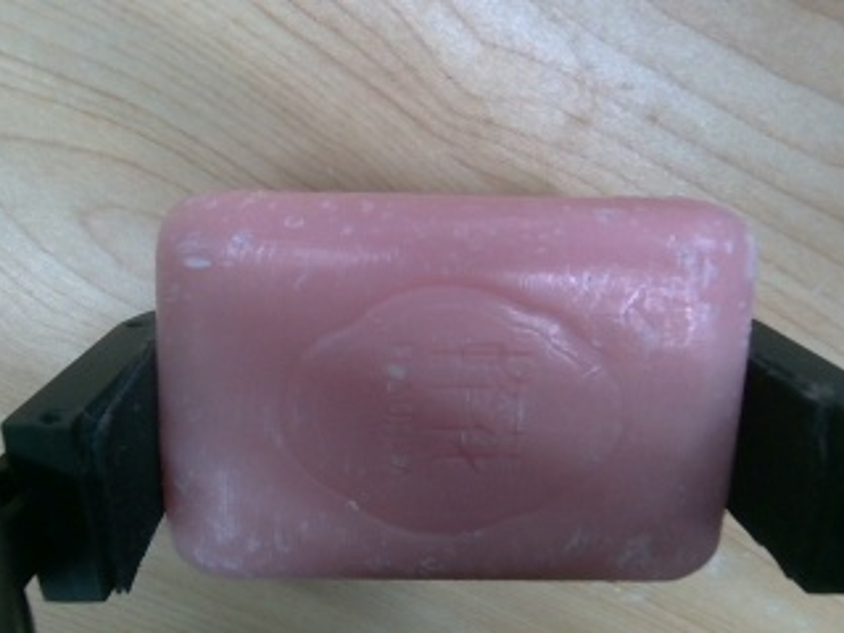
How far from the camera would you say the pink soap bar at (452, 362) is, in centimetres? About 6.7cm.
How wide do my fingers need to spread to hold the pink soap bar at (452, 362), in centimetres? roughly 4.7cm
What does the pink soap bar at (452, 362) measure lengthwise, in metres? Around 0.071m, longest side.
